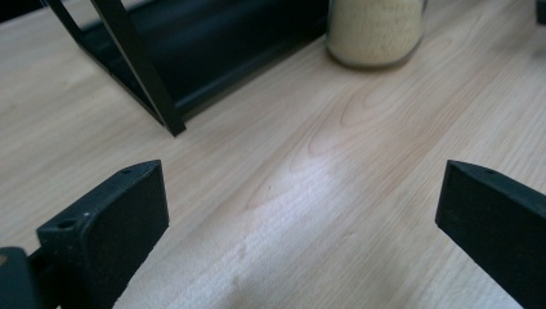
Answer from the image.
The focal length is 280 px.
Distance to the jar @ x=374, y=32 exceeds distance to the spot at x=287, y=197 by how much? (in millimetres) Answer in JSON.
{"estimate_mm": 39}

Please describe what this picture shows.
The picture shows a light wood-grain surface with a black-framed object at the upper left, the lower part of a beige, rounded container at the top, and dark gripper fingers at the left and right edges.

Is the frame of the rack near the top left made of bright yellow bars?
No, the frame near the top left is black.

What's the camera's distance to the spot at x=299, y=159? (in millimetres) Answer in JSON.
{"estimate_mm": 160}

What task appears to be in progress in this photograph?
The open gripper is positioned over the surface, but it is holding nothing visible and the specific task is not clear.

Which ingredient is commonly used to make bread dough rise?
Yeast.

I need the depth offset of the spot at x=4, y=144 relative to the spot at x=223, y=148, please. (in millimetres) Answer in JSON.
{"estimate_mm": 31}

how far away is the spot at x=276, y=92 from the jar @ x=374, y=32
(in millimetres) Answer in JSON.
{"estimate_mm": 76}

